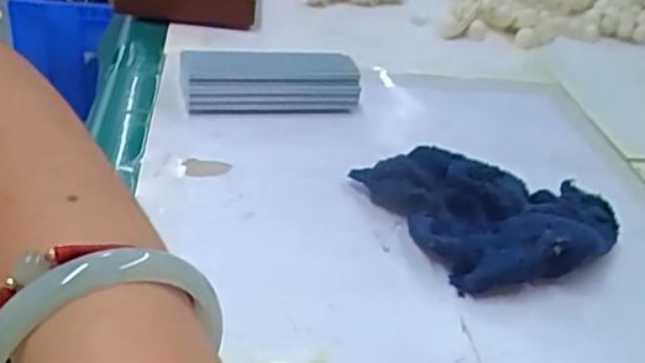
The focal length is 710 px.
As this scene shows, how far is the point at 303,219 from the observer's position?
0.39m

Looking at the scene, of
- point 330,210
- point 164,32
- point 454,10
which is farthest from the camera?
point 454,10

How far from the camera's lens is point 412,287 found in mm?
348

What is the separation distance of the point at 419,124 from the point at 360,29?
7.52 inches

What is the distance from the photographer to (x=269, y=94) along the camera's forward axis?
47.6cm

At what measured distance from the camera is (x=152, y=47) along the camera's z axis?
56.2cm

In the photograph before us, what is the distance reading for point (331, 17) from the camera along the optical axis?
693 millimetres

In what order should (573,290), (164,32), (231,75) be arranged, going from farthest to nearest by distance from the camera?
(164,32)
(231,75)
(573,290)

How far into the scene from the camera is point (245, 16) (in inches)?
24.15

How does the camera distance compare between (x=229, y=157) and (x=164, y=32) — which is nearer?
(x=229, y=157)

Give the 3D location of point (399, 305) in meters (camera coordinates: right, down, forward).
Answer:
(0.036, 0.058, 0.335)

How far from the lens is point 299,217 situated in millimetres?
390

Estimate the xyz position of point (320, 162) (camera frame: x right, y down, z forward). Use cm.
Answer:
(-0.1, -1.2, 43.8)

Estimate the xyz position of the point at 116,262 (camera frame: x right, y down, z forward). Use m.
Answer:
(-0.046, 0.018, 0.159)

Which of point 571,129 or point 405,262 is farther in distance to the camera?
point 571,129

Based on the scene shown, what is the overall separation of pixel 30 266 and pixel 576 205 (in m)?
0.31

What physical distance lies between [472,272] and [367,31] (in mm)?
358

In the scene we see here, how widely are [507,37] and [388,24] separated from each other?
0.11 meters

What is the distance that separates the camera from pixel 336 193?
16.06 inches

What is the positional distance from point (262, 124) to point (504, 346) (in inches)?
8.82

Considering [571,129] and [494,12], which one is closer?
[571,129]

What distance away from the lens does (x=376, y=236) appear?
0.38 metres

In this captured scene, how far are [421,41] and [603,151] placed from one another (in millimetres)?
229
